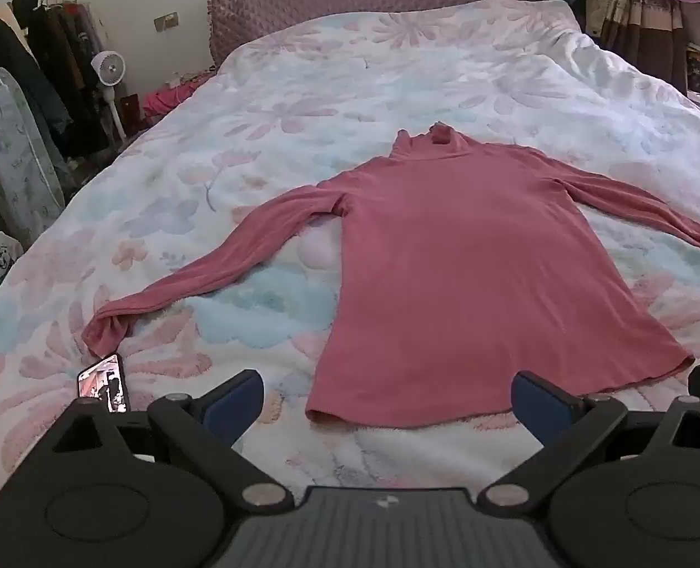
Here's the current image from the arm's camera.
- small white fan pixel: 107,67
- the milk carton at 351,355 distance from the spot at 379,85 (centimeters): Not in frame.
- farther object (the bed at 441,72 | the spot at 230,257): bed at 441,72
